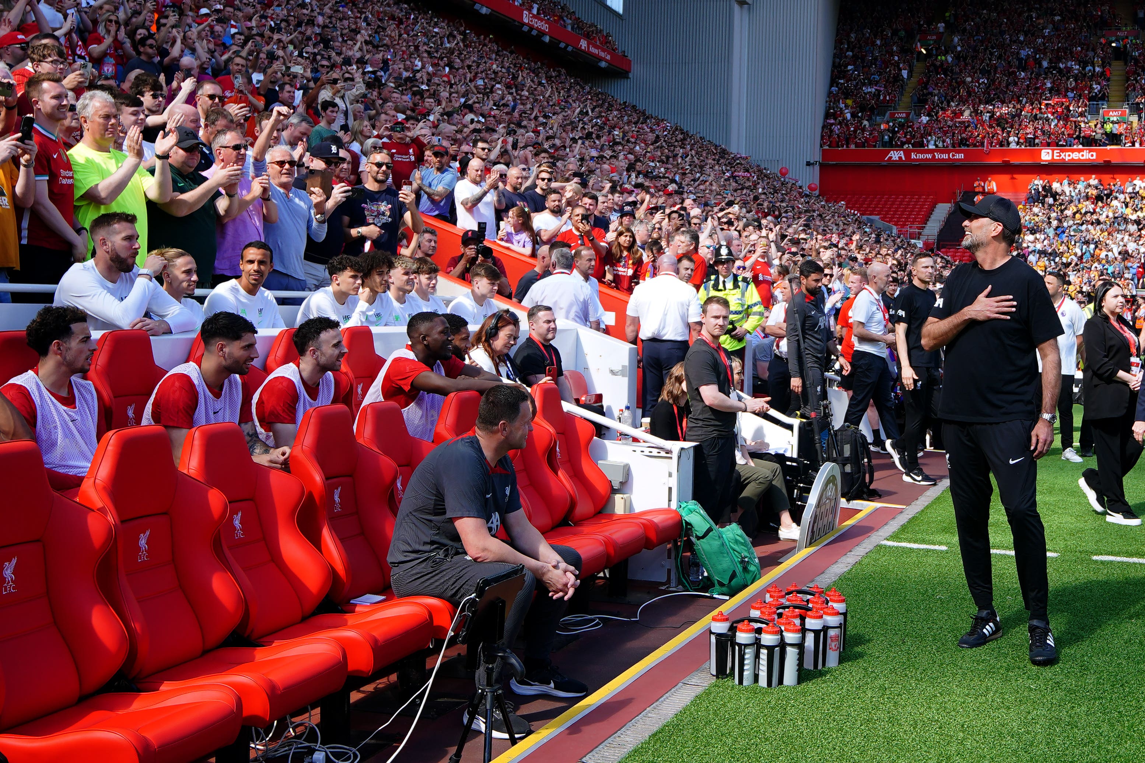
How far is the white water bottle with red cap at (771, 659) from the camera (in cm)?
444.1
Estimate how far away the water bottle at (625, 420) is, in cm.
850.0
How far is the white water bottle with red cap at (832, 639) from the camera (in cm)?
466.0
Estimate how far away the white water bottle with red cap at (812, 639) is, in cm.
460.9
